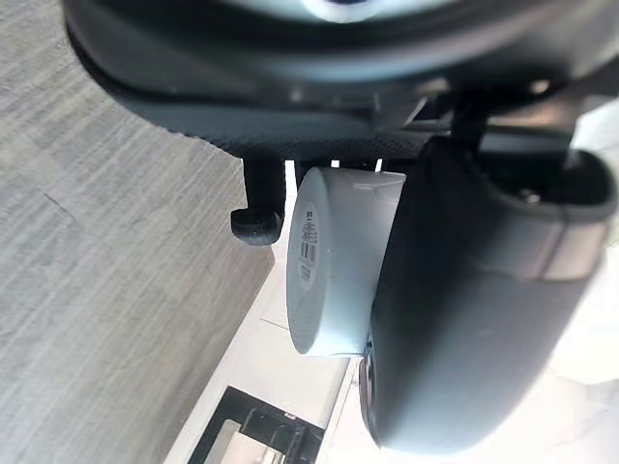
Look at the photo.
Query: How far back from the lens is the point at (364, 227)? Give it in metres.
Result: 0.083
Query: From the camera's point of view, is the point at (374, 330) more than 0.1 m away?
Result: Nope
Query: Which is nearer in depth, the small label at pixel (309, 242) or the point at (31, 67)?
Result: small label at pixel (309, 242)
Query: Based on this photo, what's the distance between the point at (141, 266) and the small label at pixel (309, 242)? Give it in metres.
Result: 1.133
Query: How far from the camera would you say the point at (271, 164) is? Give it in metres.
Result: 0.118
